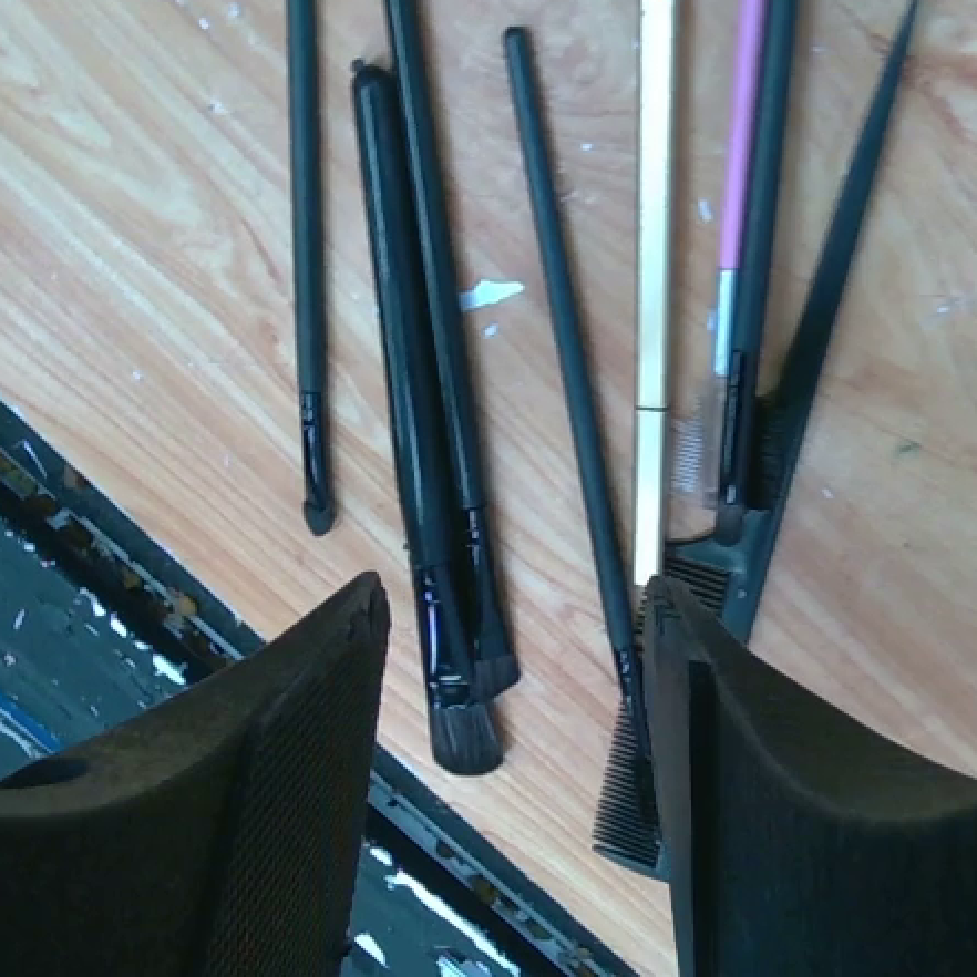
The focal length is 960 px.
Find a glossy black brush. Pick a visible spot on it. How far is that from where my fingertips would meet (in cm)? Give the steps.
Where the fingertips would meet: at (517, 601), depth: about 14.9 cm
Glossy black brush: at (464, 736), depth: about 23.6 cm
Ahead = object depth - fingertip depth = 23.6 - 14.9 = 8.7 cm
Right of the fingertips: about -1.7 cm
Down from the fingertips: about 4.5 cm
Straight-line distance = sqrt(ahead^2 + right^2 + down^2) = sqrt(8.7^2 + (-1.7)^2 + 4.5^2) = 9.9 cm
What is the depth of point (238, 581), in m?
0.249
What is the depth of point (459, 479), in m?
0.208
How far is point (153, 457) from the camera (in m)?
0.240
